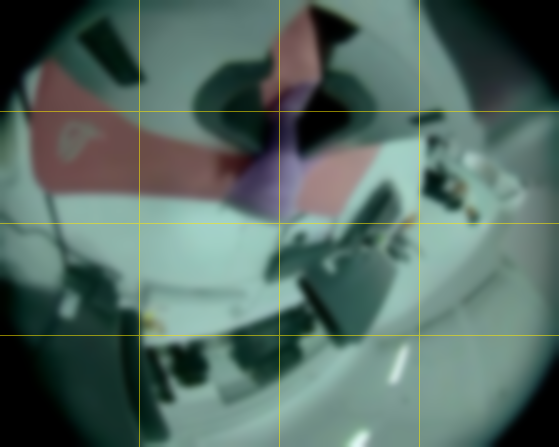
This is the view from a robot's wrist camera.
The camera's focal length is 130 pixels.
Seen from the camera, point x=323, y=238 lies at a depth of 32 centimeters.
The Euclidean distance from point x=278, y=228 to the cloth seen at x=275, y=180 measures 13 centimeters.
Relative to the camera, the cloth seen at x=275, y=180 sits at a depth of 8 centimeters.
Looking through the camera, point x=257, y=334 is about 70 centimeters away.
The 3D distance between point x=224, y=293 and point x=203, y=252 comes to 15 centimeters.
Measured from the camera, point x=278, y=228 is 21 centimeters away.
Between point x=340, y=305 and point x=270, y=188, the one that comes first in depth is point x=270, y=188.
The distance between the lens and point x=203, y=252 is 17 centimeters.
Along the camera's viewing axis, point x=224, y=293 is 26 centimeters out.
